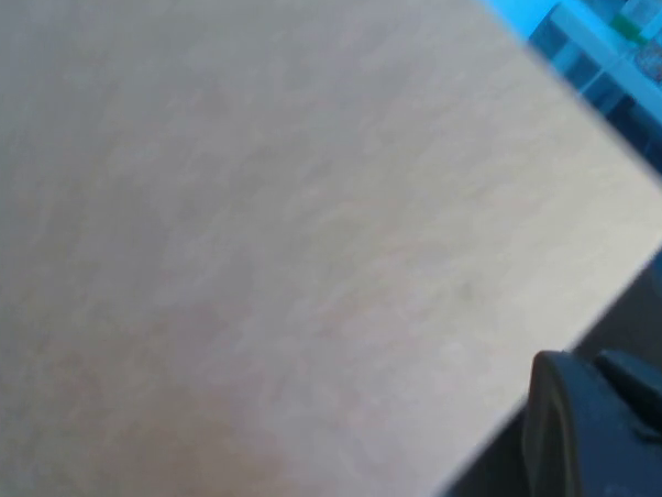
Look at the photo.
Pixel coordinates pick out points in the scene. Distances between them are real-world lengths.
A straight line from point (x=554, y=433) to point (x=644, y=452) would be 0.7 inches long.
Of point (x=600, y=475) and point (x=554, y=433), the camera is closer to point (x=600, y=475).
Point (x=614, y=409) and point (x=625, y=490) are 0.8 inches apart.
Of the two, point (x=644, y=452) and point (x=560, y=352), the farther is point (x=560, y=352).
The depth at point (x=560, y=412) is 3.8 inches.
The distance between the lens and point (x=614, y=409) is 3.6 inches.
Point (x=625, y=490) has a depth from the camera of 2.9 inches.
